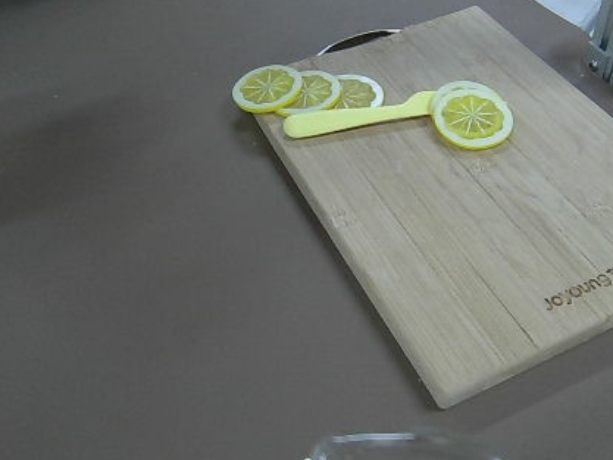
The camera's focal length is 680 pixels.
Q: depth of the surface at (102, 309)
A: About 44.6 centimeters.
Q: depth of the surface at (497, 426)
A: About 37.0 centimeters.
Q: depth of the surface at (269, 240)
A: About 47.4 centimeters.
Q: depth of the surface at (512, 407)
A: About 37.6 centimeters.
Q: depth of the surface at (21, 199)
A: About 52.0 centimeters.
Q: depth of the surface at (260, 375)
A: About 40.4 centimeters.
